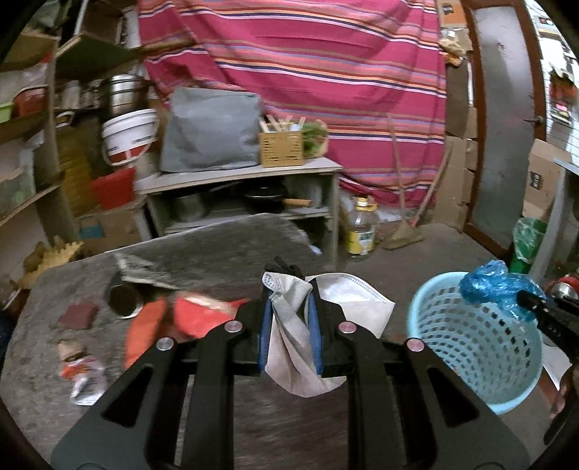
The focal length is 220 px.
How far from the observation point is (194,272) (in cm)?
36.1

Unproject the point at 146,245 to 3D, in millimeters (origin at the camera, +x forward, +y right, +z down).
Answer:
(432, -324, 34)

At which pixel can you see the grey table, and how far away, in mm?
[217,245], 430 mm

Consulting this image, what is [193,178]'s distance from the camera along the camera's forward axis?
76.9 centimetres

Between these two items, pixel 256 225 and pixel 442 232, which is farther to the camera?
pixel 442 232

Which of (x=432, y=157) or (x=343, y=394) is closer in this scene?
(x=343, y=394)

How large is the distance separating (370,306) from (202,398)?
10.6cm

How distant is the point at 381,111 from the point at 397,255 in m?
0.86

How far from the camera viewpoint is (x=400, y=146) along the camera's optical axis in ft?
3.96

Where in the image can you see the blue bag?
(496,286)

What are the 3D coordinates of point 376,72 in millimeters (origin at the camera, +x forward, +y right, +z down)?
(973, 496, -906)

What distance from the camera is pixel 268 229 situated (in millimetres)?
467

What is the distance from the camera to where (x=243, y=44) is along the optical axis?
80.6cm

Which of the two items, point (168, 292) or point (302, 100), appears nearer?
point (168, 292)

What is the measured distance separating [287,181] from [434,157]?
1.10m

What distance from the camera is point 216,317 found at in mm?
235

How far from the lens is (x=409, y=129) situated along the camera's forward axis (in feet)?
3.82

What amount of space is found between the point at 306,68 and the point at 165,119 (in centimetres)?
76.7

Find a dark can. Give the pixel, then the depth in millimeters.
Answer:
(123, 302), 251 millimeters

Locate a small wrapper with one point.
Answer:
(81,372)

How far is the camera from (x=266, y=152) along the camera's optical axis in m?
0.78
